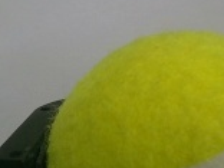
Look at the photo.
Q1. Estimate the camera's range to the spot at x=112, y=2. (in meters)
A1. roughly 0.29 meters

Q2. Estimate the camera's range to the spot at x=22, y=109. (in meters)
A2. roughly 0.23 meters

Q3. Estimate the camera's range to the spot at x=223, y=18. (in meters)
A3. roughly 0.31 meters

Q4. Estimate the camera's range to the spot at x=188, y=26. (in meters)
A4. roughly 0.30 meters

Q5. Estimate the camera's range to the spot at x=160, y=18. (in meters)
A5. roughly 0.29 meters

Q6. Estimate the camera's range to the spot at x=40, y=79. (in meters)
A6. roughly 0.24 meters

